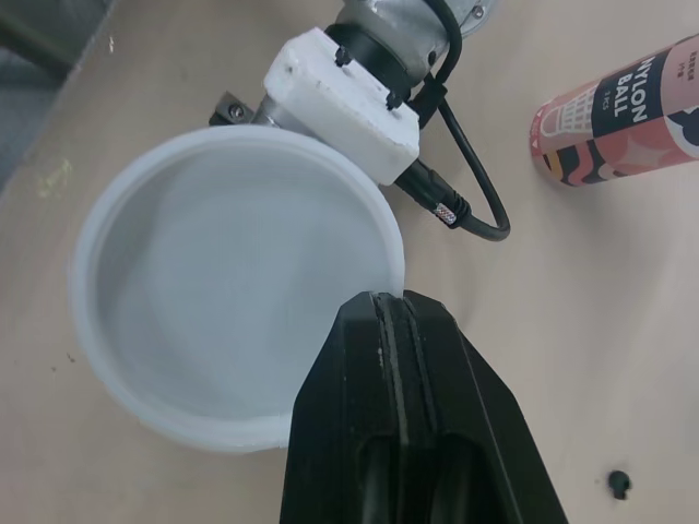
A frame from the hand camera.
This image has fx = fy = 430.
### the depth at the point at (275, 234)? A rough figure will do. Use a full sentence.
The estimated depth of the point at (275, 234) from the camera is 11 cm.

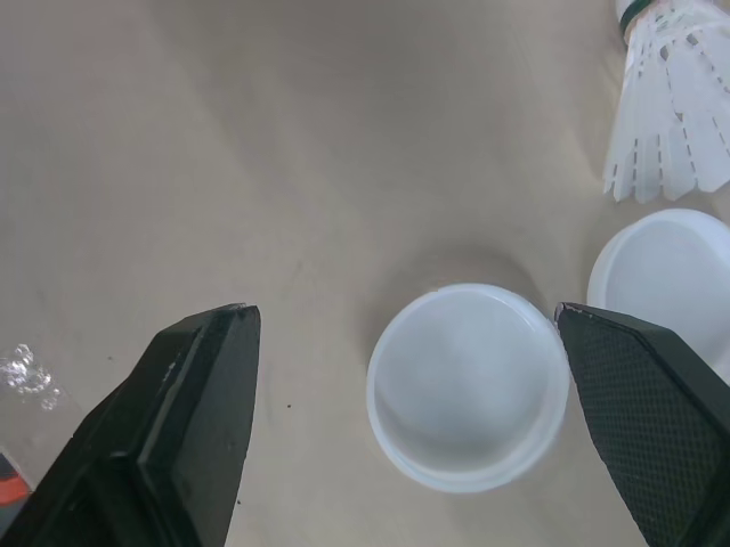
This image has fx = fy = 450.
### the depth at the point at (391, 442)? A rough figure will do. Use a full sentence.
The estimated depth of the point at (391, 442) from the camera is 13 cm.

